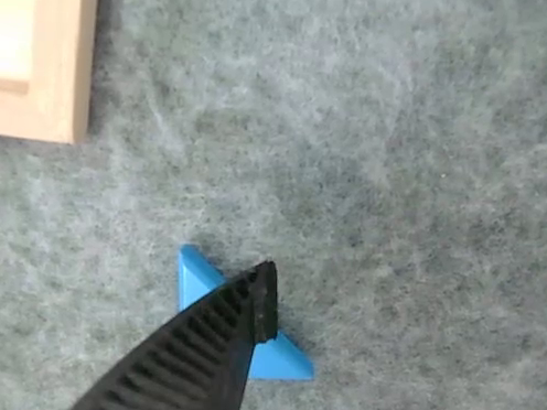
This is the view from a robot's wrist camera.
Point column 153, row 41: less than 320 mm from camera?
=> Yes
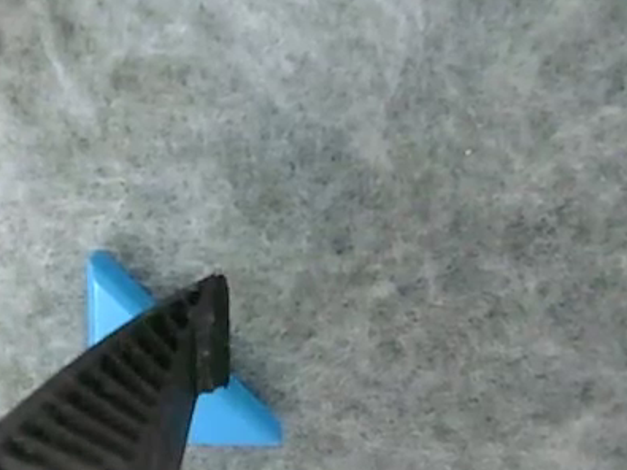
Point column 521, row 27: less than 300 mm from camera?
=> Yes
